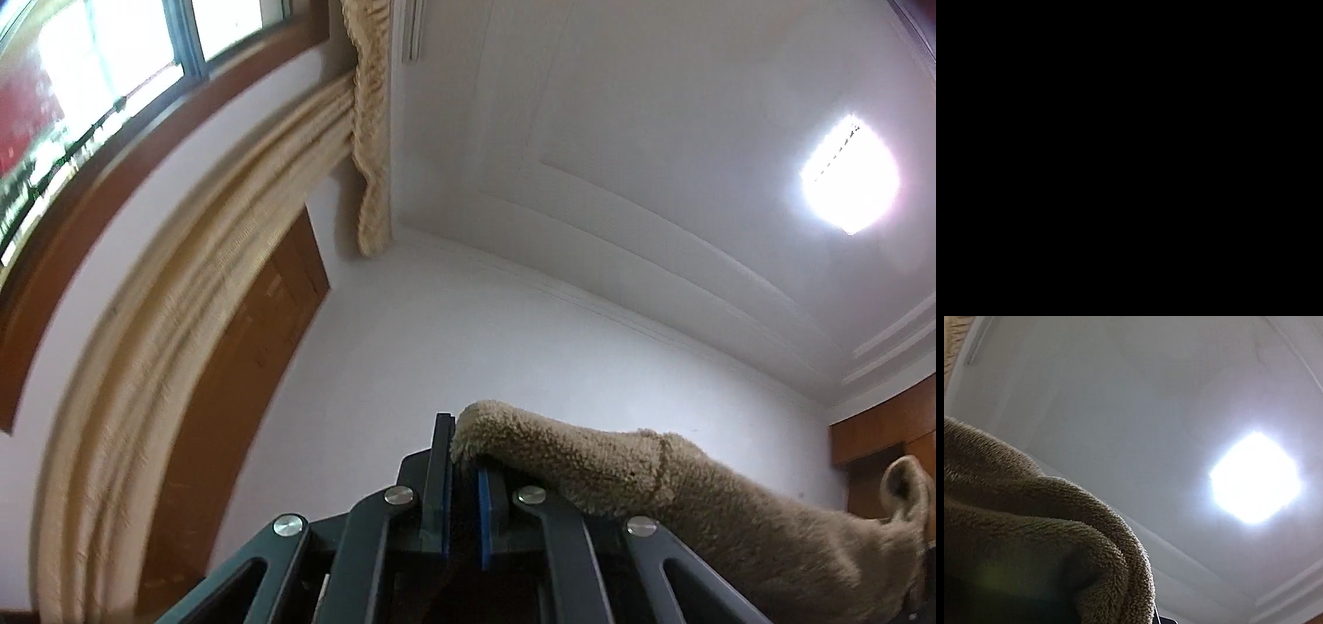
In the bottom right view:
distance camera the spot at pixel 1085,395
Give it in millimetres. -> 1829 millimetres
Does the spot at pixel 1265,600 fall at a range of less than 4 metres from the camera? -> yep
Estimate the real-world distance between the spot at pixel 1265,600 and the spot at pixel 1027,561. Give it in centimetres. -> 380.4 centimetres
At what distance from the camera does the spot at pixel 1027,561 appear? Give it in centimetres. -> 7.3 centimetres
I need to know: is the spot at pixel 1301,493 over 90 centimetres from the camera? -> yep
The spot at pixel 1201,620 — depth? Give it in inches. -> 111.6 inches
